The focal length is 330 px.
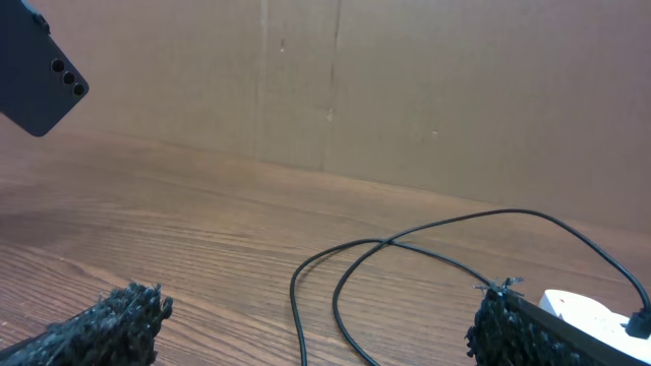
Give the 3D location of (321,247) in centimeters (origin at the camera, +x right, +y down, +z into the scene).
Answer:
(-0.1, 8.7, 43.2)

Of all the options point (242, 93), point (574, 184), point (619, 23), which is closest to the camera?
point (619, 23)

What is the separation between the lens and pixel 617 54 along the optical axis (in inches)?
18.37

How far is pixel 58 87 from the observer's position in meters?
0.321

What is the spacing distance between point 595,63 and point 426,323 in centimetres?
45.5

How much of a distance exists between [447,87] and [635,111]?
26.9 cm

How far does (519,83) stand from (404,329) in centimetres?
42.3

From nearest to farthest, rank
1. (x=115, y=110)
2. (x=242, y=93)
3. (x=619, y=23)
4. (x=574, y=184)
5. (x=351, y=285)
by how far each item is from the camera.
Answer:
(x=351, y=285)
(x=619, y=23)
(x=574, y=184)
(x=242, y=93)
(x=115, y=110)

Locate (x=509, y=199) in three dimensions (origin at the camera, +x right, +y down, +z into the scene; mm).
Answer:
(331, 33, 584)

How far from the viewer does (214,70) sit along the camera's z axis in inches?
25.66

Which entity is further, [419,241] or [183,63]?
[183,63]

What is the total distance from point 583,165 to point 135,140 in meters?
0.871

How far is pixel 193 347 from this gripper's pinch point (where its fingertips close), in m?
0.248

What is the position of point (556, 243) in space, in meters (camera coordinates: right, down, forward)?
(0.348, 0.093, 0.487)

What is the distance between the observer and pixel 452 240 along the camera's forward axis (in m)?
0.473

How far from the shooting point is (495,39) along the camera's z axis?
0.503m

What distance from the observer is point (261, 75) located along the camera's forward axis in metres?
0.629

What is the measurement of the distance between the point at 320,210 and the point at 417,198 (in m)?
0.186

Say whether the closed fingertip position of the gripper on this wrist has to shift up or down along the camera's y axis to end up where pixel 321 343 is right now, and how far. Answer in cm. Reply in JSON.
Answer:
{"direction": "down", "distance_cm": 11.3}

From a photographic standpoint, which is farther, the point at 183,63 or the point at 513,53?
the point at 183,63

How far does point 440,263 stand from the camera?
421 mm

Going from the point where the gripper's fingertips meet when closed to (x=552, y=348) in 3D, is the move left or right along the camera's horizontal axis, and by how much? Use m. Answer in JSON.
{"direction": "right", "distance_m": 0.047}

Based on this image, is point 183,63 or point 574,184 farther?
point 183,63

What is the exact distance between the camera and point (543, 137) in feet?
1.748

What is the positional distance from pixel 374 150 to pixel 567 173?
0.320 m

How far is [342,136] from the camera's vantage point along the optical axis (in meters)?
0.629

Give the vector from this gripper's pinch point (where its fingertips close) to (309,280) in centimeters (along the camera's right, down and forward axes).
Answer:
(-1.5, 7.8, 28.1)
